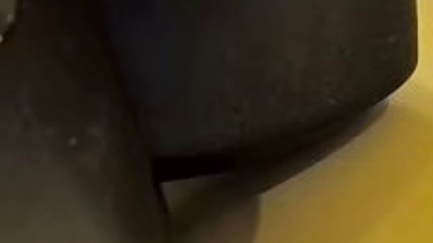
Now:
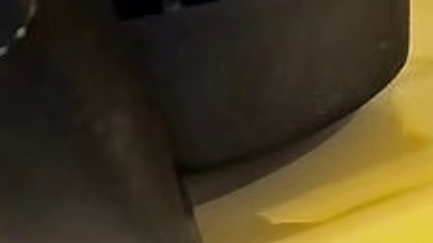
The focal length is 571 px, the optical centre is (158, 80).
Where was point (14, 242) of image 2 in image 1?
on the gripper
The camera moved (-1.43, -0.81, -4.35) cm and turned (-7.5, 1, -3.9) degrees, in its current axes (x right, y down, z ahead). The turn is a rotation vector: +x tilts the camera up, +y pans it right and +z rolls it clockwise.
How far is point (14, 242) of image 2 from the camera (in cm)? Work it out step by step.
In image 1: it moves with the camera, so can't triangulate
Depth ≈ 7.1 cm
